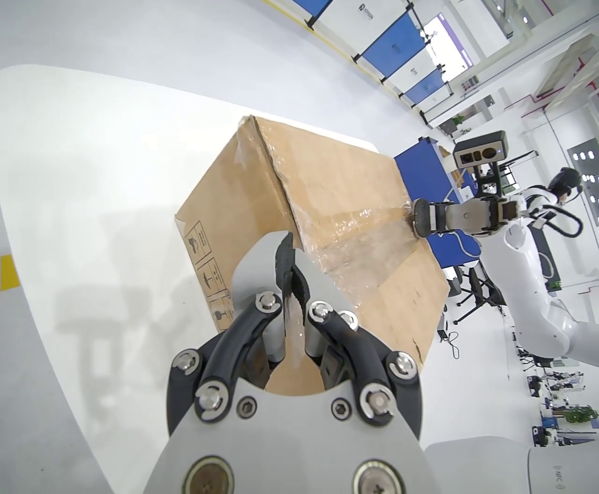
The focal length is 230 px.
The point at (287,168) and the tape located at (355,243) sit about 0.09 m from each other.
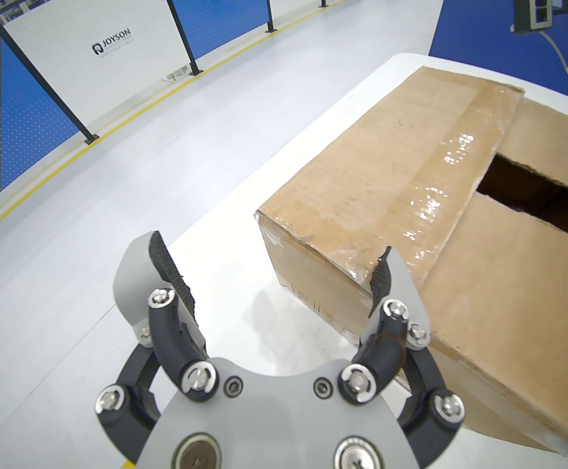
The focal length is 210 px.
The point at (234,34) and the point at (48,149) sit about 2.48 m from each other.
